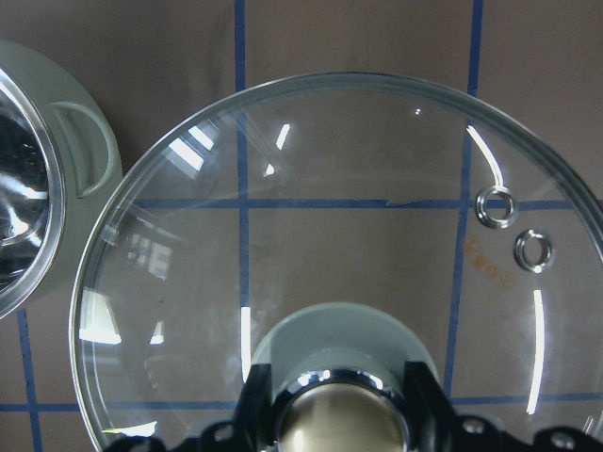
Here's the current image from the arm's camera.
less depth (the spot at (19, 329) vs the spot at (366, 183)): the spot at (366, 183)
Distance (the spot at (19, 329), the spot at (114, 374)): 14in
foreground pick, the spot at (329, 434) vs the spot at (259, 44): the spot at (329, 434)
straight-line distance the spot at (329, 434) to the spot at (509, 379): 17in
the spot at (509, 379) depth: 19in
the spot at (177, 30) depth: 17in
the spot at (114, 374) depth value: 8in
